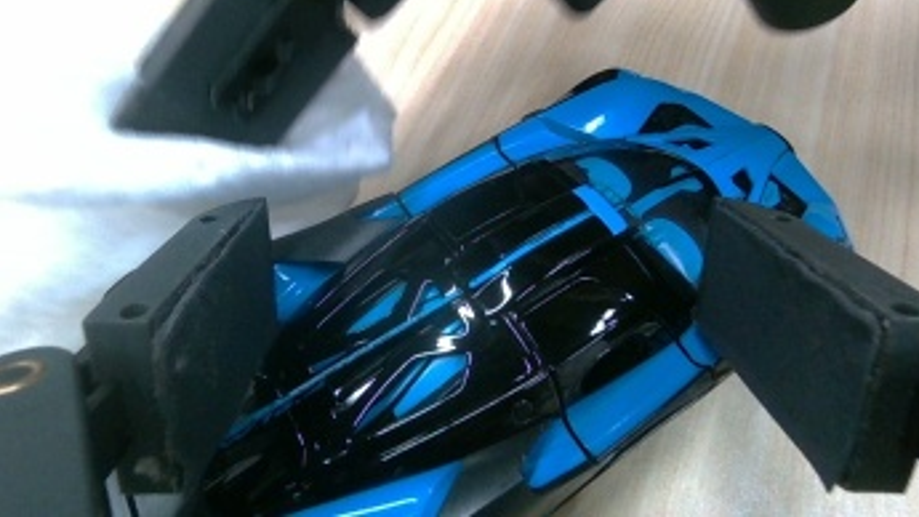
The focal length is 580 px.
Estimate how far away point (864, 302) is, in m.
0.06
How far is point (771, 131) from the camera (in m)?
0.13
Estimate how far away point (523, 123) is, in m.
0.13
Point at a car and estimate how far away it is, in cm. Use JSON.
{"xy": [491, 350], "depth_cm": 9.1}
